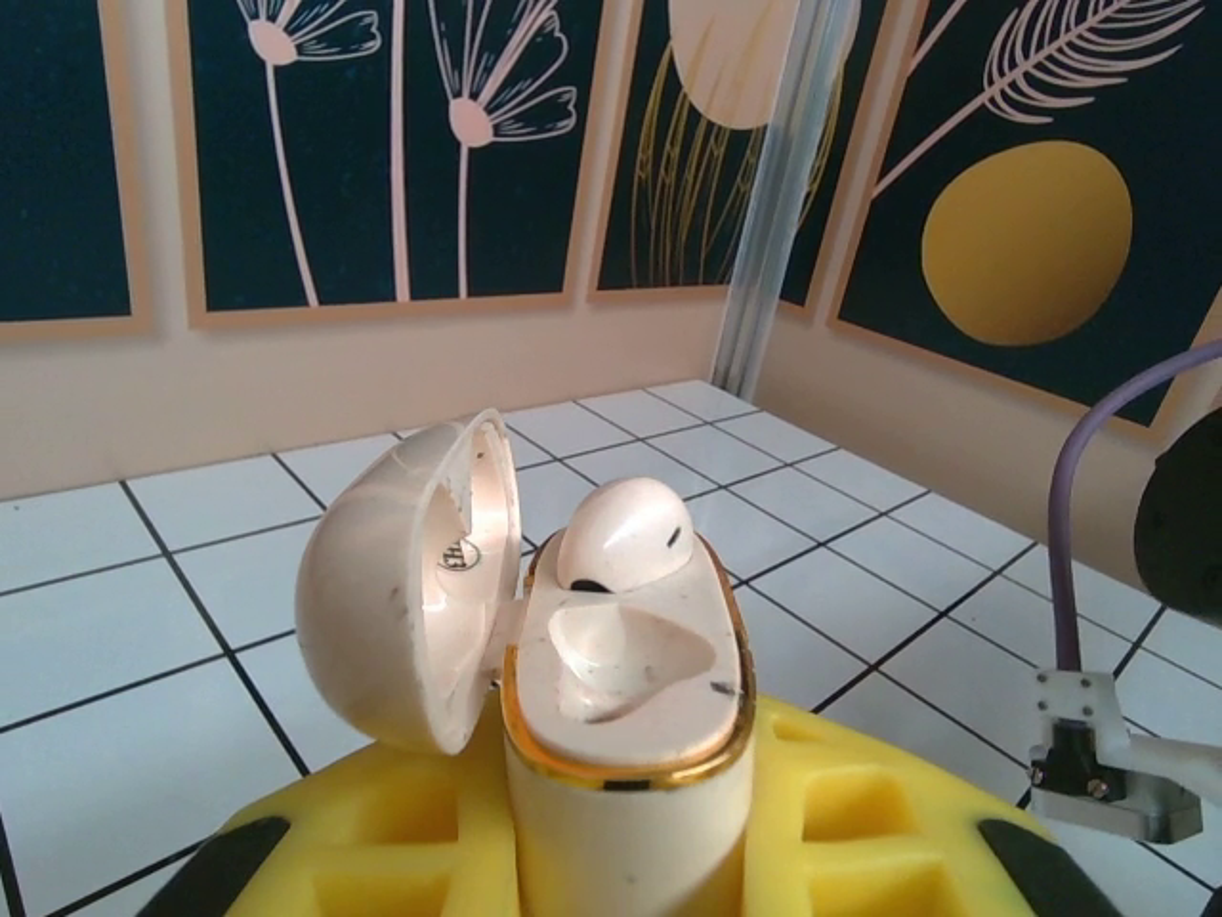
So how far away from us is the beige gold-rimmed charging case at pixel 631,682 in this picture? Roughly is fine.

It's about 7 centimetres away.

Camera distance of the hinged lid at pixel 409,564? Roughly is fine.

Roughly 6 centimetres.

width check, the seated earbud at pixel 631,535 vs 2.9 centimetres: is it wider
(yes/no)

no

